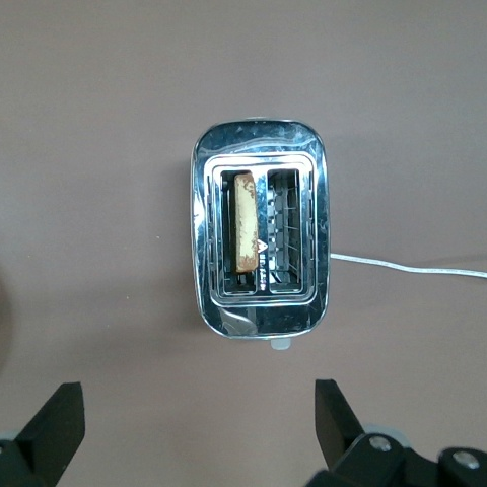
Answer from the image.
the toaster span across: 154 mm
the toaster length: 246 mm
